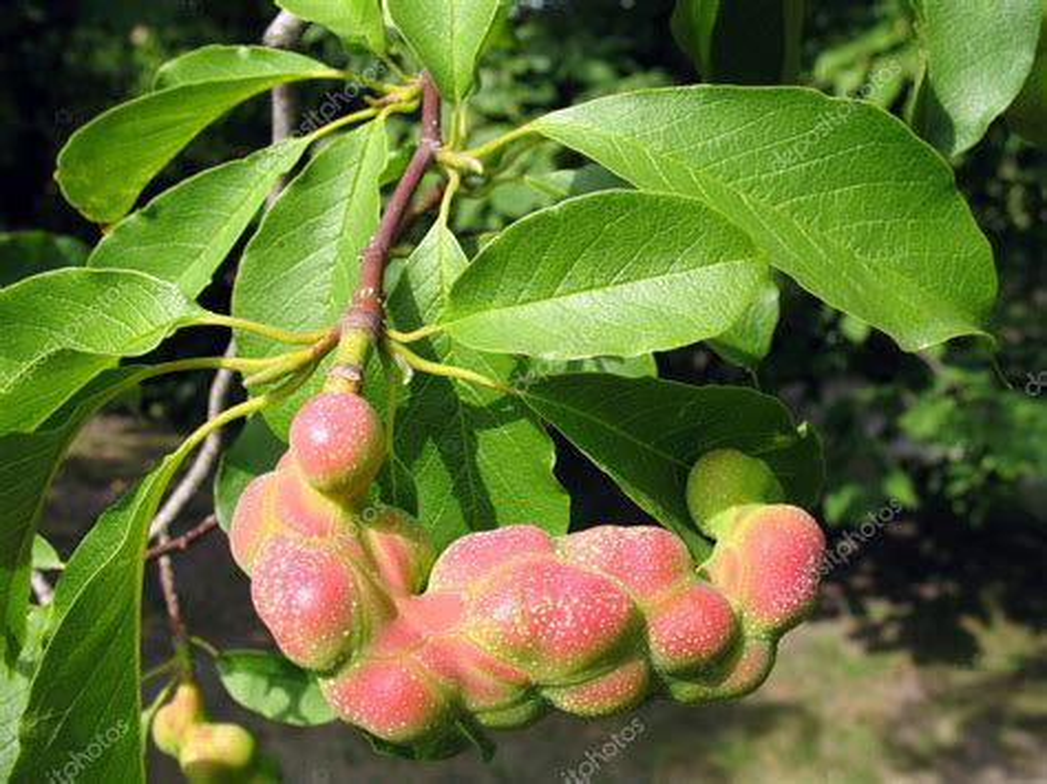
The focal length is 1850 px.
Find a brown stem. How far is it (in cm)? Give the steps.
Pixel: (376, 257)
Edge pixels: (339, 392), (431, 78)
Apparent size = sqrt((431 - 339)^2 + (392 - 78)^2) = 327 px
Real size: about 4.8 cm
Depth = focal length * real size / apparent size = 1850 * 4.8 / 327 = 27.2 cm
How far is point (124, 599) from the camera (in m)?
0.278
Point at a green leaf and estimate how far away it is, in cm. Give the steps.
Pixel: (809, 197)
Edge pixels: (553, 113), (995, 285)
Apparent size = sqrt((995 - 553)^2 + (285 - 113)^2) = 474 px
Real size: about 7.3 cm
Depth = focal length * real size / apparent size = 1850 * 7.3 / 474 = 28.5 cm
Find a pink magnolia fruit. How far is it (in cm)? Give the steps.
Pixel: (513, 592)
Edge pixels: (235, 557), (805, 615)
Apparent size = sqrt((805 - 235)^2 + (615 - 557)^2) = 573 px
Real size: about 8.0 cm
Depth = focal length * real size / apparent size = 1850 * 8.0 / 573 = 25.8 cm
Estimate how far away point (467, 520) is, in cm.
31.2
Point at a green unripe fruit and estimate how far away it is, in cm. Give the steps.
Pixel: (727, 484)
Edge pixels: (688, 498), (774, 473)
Apparent size = sqrt((774 - 688)^2 + (498 - 473)^2) = 90 px
Real size: about 1.4 cm
Depth = focal length * real size / apparent size = 1850 * 1.4 / 90 = 28.8 cm
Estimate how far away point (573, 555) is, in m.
0.259
